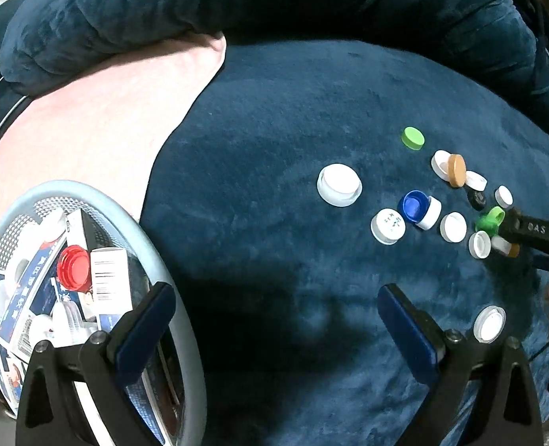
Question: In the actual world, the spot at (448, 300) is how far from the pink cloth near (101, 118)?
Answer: Around 46.7 centimeters, point to point.

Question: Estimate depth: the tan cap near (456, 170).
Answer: It's 21.6 centimeters away.

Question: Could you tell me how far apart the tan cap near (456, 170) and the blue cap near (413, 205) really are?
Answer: That's roughly 8.3 centimeters.

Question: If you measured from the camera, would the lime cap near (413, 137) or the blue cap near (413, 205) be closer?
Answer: The blue cap, I think.

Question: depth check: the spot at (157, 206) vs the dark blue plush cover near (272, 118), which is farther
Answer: I'd go with the dark blue plush cover near (272, 118).

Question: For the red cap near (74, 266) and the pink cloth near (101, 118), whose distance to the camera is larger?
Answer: The pink cloth is the farther one.

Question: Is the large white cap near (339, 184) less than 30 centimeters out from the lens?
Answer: yes

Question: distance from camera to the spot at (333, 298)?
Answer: The depth is 18.7 centimeters.

